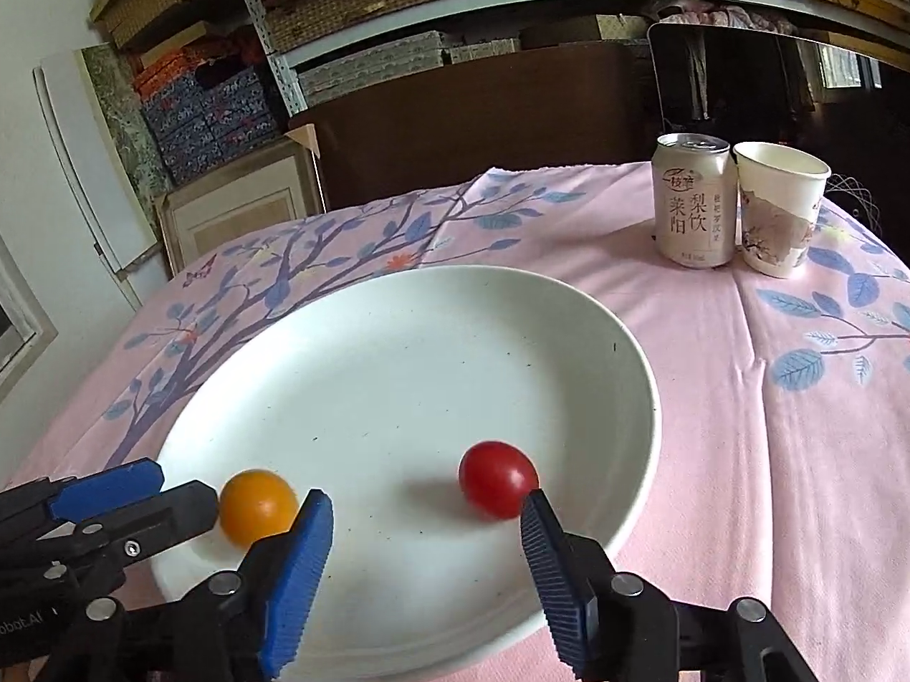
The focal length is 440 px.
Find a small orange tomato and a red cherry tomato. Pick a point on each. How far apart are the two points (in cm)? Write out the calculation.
Small orange tomato: pixel (257, 506), depth ≈ 16.5 cm
Red cherry tomato: pixel (498, 478), depth ≈ 16.1 cm
Gap in the image plane ≈ 9.6 cm
Depth gap = 16.5 - 16.1 = 0.4 cm
Total distance = sqrt(gap in the image plane^2 + depth gap^2) = sqrt(9.6^2 + 0.4^2) = 9.6 cm
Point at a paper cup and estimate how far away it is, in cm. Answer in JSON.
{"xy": [778, 207], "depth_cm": 19.8}
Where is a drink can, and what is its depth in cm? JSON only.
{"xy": [692, 200], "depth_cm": 23.6}
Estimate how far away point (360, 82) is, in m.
0.941
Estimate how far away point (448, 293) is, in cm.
28.1
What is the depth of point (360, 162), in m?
1.034
